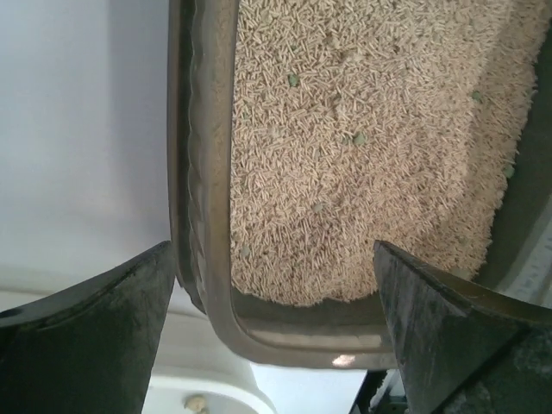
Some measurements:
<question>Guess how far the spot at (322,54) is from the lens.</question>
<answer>21.7cm</answer>
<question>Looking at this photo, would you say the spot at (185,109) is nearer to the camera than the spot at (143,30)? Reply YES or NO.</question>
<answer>YES</answer>
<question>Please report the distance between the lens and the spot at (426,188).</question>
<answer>25.8cm</answer>
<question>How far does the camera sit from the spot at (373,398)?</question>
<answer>39.8cm</answer>
